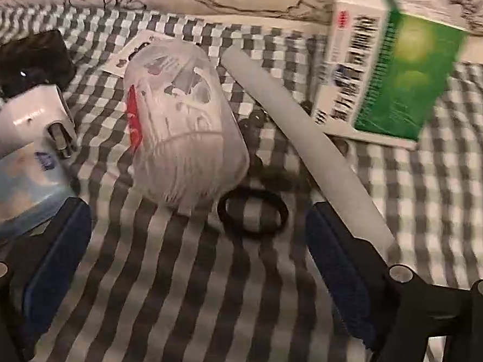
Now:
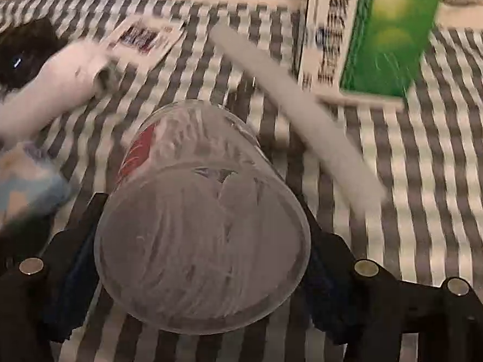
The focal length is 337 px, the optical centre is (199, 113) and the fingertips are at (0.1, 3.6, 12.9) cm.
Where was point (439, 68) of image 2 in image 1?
[452, 106]
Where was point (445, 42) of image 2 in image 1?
[459, 79]
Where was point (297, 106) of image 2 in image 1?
[310, 141]
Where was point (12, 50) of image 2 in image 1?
[19, 61]
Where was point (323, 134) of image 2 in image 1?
[333, 172]
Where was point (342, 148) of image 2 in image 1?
[351, 187]
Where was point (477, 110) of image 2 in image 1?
out of view
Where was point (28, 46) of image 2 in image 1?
[36, 57]
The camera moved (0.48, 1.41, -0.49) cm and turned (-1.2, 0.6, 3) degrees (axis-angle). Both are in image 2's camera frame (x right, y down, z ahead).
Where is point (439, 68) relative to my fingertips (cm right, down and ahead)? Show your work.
Same point in image 1: (452, 106)
Lens distortion: too large to triangulate
Depth ≈ 21.1 cm
Right of the camera ≈ 18.5 cm
Down from the camera ≈ -3.5 cm
Offset = (right, down, depth) - fingertips = (18.5, -3.5, 21.1) - (0.1, 3.6, 12.9) = (18.4, -7.1, 8.2) cm
If I closed now, would that point be between the fingertips? no
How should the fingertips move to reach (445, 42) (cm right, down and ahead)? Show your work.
Same point in image 1: (459, 79)
Lens distortion: too large to triangulate
Depth ≈ 22.5 cm
Right of the camera ≈ 20.8 cm
Down from the camera ≈ -6.0 cm
Offset = (right, down, depth) - fingertips = (20.8, -6.0, 22.5) - (0.1, 3.6, 12.9) = (20.7, -9.6, 9.6) cm
If I closed now, would that point be between the fingertips? no
